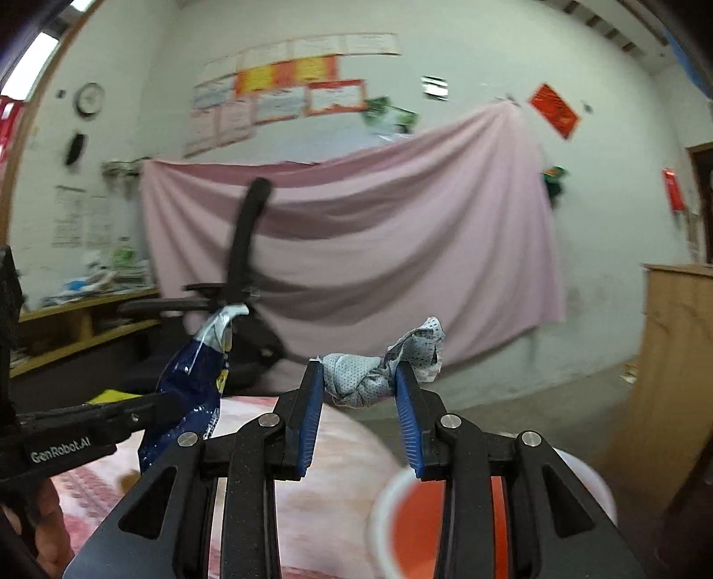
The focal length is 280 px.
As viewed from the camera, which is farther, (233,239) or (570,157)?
(570,157)

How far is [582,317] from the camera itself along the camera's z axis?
3.653 feet

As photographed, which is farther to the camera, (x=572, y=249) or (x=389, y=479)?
(x=572, y=249)

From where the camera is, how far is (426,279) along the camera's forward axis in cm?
107.4

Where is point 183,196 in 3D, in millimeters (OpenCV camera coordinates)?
(-772, -456, 1007)

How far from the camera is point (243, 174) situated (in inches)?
39.72

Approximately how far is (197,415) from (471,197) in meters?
1.181

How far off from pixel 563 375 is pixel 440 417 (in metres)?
1.623

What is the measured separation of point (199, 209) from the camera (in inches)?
40.19

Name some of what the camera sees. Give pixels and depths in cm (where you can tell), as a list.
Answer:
- pink curtain (400,222): 105.3 cm
- wall clock (90,99)
- black office chair (240,285): 64.6 cm
- crumpled grey dotted cloth (379,365): 10.8 cm
- pink flower tablecloth (312,490): 22.7 cm
- dark blue wrapper (191,387): 13.3 cm

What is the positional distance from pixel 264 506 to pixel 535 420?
4.406 feet

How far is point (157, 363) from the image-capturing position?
643 mm

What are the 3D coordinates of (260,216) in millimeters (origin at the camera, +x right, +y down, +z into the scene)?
(-271, -233, 736)

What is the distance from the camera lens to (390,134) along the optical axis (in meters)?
1.047

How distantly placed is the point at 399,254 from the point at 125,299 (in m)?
1.153

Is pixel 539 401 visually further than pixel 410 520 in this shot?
Yes

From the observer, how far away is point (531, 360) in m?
1.145

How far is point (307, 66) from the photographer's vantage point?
100.2cm
